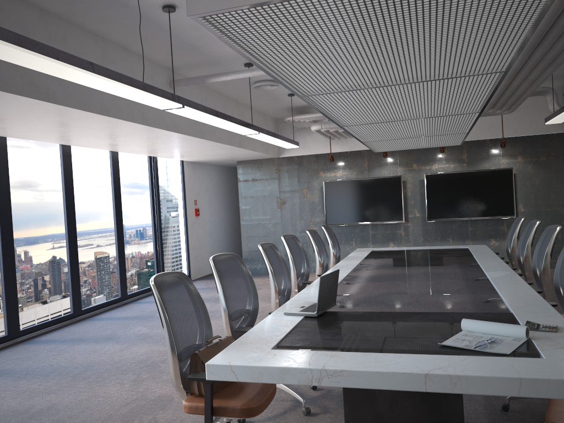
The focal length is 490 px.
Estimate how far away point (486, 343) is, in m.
2.512
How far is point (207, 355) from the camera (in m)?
2.891
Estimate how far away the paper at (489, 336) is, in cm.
261.8
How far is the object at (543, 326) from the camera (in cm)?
278.5
